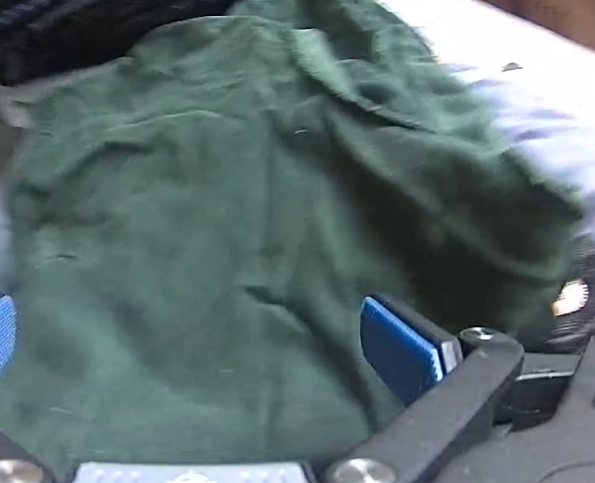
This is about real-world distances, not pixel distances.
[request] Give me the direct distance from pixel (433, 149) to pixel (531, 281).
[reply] 0.059 metres.
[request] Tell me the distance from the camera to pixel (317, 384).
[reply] 0.185 metres.
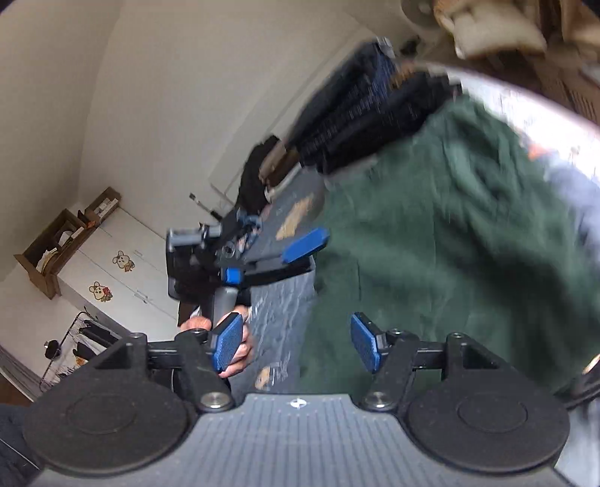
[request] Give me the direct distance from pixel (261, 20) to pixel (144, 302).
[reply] 2.603 metres.
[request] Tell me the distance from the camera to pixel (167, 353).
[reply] 0.082 metres.
